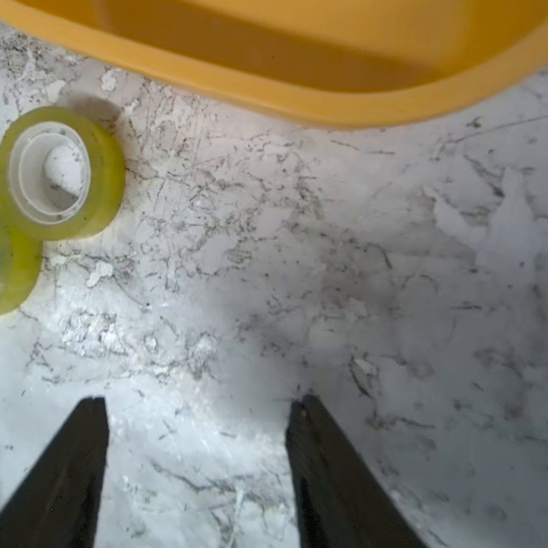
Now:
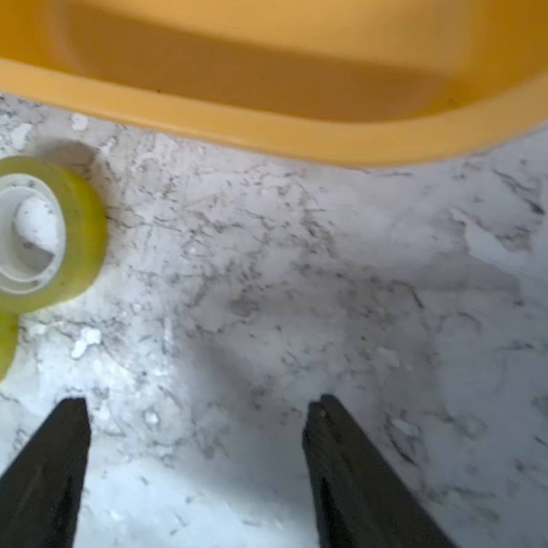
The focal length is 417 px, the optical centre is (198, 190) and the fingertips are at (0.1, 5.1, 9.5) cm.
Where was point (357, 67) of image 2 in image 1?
[357, 54]
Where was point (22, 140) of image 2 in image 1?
[56, 94]
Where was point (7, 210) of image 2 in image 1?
[40, 154]
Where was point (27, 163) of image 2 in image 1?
[60, 114]
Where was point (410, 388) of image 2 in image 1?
[373, 334]
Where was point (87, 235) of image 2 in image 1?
[108, 182]
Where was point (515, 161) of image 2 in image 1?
[484, 149]
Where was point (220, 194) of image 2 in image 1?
[227, 157]
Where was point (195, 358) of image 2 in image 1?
[192, 294]
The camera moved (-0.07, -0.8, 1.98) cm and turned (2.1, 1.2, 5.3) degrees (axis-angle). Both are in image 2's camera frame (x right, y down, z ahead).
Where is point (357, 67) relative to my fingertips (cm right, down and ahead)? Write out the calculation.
Same point in image 1: (357, 54)
Lens distortion: small
With the camera's turn undone = (357, 54) rotated by (-2.1, -1.2, -5.3) degrees = (333, 58)
Parallax in x = 333 − 357 = -24 px
Pixels from centre = 333 − 198 = 135 px
Depth = (focal length × move right − pixels from centre × move ahead) ÷ parallax = (417 × (-0.07) − 135 × 1.98) ÷ (-24) = (-29.19 − 267.3) ÷ (-24) = -296.49 ÷ (-24) = 12.4 cm
Right of the camera ≈ 4.7 cm
Down from the camera ≈ -3.4 cm
Offset = (right, down, depth) − fingertips = (4.7, -3.4, 12.4) − (0.1, 5.1, 9.5) = (4.6, -8.5, 2.9) cm
Between the fingers? no
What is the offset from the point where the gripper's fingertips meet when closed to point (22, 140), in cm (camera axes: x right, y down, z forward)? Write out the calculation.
Same point in image 1: (56, 94)
Lens distortion: small
With the camera's turn undone = (56, 94) rotated by (-2.1, -1.2, -5.3) degrees = (40, 123)
Parallax in x = 40 − 22 = 18 px
Pixels from centre = 40 − 198 = -158 px
Depth = (focal length × move right − pixels from centre × move ahead) ÷ parallax = (417 × (-0.07) − (-158) × 1.98) ÷ 18 = (-29.19 − (-312.84)) ÷ 18 = 283.65 ÷ 18 = 15.8 cm
Right of the camera = (x − centre x) × depth ÷ focal length = (22 − 198) × 15.8 ÷ 417 = -6.7 cm
Down from the camera = (y − centre y) × depth ÷ focal length = (140 − 190) × 15.8 ÷ 417 = -1.9 cm
Offset = (right, down, depth) − fingertips = (-6.7, -1.9, 15.8) − (0.1, 5.1, 9.5) = (-6.8, -7.0, 6.3) cm
Between the fingers? no
